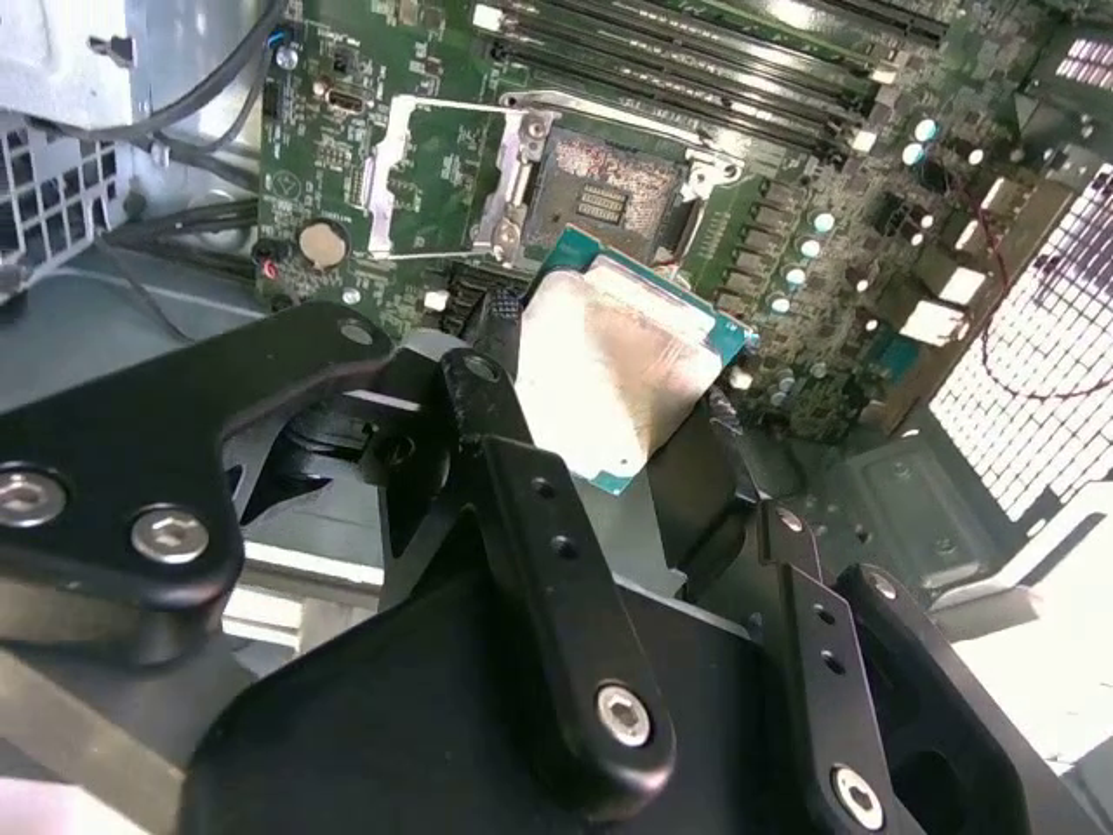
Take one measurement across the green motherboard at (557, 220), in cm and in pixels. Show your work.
Real size ≈ 29.6 cm
Opposite edges: (261, 220), (946, 220)
Apparent size = 946 - 261 = 685 px
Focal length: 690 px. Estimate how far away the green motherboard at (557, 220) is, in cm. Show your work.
Distance from the camera = focal length * real size / apparent size = 690 * 29.6 / 685 = 29.8 cm
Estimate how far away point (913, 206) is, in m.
0.288
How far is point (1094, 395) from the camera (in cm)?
22.7
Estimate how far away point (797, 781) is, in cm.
6.6
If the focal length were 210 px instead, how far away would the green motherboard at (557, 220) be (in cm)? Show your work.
Distance from the camera = focal length * real size / apparent size = 210 * 29.6 / 685 = 9.1 cm
